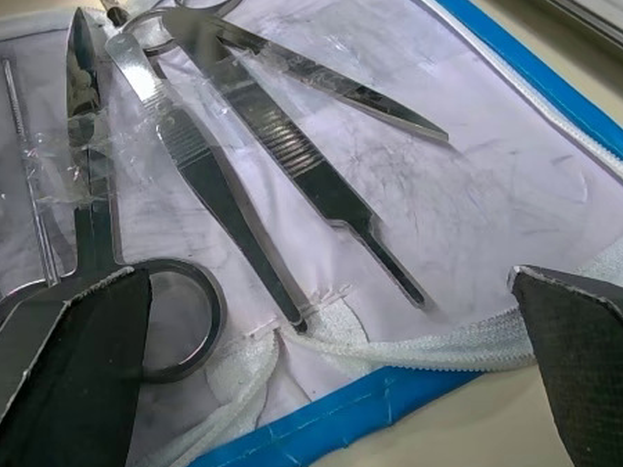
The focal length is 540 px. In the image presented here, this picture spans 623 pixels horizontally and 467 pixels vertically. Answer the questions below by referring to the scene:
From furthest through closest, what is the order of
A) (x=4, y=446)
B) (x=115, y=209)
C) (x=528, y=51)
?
(x=528, y=51), (x=115, y=209), (x=4, y=446)

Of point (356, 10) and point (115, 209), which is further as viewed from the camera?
point (356, 10)

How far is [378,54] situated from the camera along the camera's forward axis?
0.15 m

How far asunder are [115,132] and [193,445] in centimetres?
8.1

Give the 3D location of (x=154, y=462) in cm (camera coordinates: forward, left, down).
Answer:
(8.8, 2.6, 3.8)

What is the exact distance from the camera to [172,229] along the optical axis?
117 mm

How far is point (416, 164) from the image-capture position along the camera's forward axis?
0.409ft

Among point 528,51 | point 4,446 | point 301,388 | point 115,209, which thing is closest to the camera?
point 4,446

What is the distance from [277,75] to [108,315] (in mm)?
89

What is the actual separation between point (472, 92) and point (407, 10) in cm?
4.0

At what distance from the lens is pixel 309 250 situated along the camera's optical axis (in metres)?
0.11

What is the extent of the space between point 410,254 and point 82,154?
0.266ft

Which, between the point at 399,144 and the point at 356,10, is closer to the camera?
the point at 399,144

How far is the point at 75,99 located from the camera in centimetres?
14.0

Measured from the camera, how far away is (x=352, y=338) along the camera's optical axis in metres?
0.10

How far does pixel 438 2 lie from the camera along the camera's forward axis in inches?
6.36

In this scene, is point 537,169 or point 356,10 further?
point 356,10

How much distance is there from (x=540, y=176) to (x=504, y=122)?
17 mm

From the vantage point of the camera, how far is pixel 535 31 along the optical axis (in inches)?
6.14

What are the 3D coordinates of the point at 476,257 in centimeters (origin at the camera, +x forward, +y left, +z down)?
(11.0, -3.3, 0.5)

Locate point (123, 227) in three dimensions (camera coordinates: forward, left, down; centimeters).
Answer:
(11.7, 4.1, -0.1)

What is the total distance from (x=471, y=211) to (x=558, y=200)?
0.02 metres

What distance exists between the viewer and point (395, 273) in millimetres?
109
